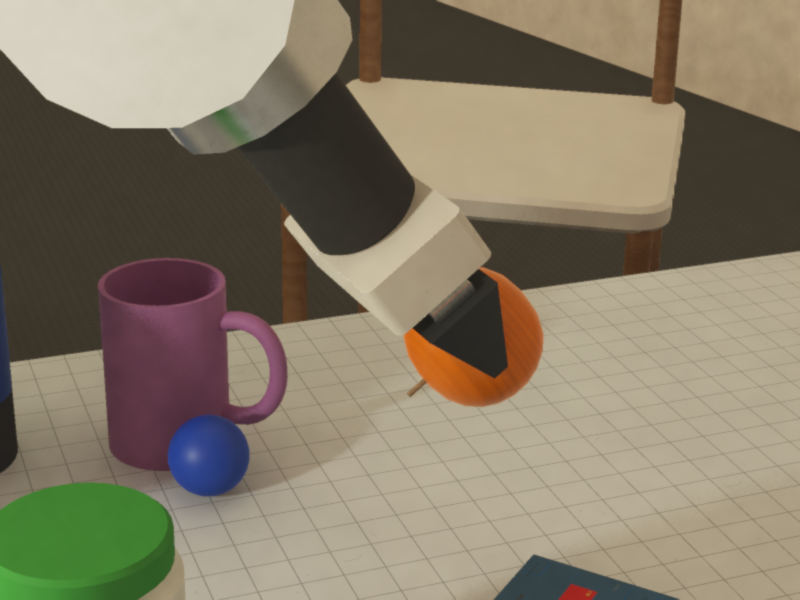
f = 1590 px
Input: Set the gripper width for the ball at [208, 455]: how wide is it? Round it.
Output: Something like 4 centimeters.
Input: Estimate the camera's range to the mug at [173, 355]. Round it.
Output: Estimated at 83 centimeters.
